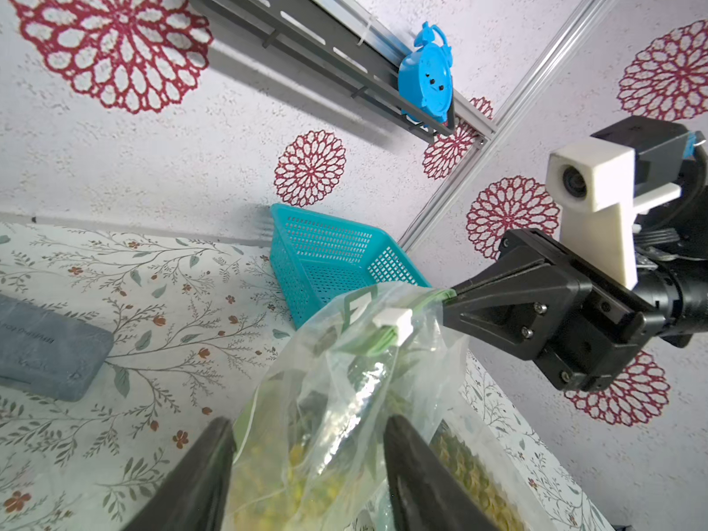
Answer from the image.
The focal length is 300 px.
fingers to the grey block how far
I need it in inches. -> I'd put it at 13.8 in.
How far back from the lens is the floral table cover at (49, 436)? I need it in inches. -> It's about 10.8 in away.
Horizontal and vertical move so the jaws point at the floral table cover? I need it in inches. -> 9.6 in left and 6.7 in down to line up with the floral table cover.
